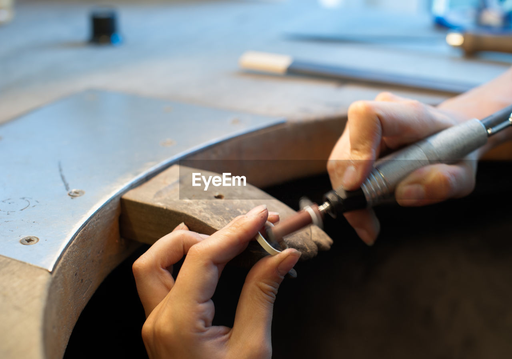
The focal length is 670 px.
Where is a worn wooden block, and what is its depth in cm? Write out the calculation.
Position in the image: (201, 214)
Opposite edges: (121, 200), (330, 238)
Span in pixels = sqrt((330 - 121)^2 + (238 - 200)^2) = 212 px
Real span: about 13.6 cm
Distance from the camera = focal length * real span / span in pixels = 670 * 13.6 / 212 = 43.0 cm
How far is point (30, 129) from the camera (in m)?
0.510
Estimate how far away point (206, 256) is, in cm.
37.3
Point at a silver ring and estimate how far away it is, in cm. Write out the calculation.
Position in the image: (271, 244)
Opposite edges: (258, 232), (281, 252)
Span in pixels = sqrt((281 - 258)^2 + (252 - 232)^2) = 30 px
Real span: about 1.8 cm
Distance from the camera = focal length * real span / span in pixels = 670 * 1.8 / 30 = 40.2 cm
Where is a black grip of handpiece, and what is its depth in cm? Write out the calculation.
Position in the image: (345, 201)
Opposite edges: (323, 200), (365, 198)
Span in pixels = sqrt((365 - 323)^2 + (200 - 198)^2) = 42 px
Real span: about 2.6 cm
Distance from the camera = focal length * real span / span in pixels = 670 * 2.6 / 42 = 41.5 cm
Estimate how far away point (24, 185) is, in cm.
43.0
